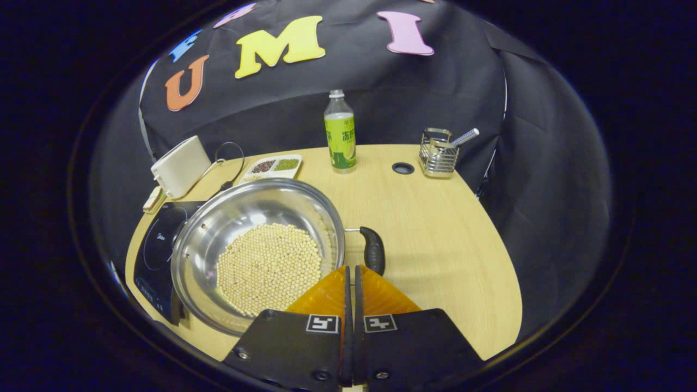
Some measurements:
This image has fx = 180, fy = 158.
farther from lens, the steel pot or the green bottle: The green bottle.
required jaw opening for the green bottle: 2.4in.
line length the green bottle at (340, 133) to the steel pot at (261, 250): 11.3in.
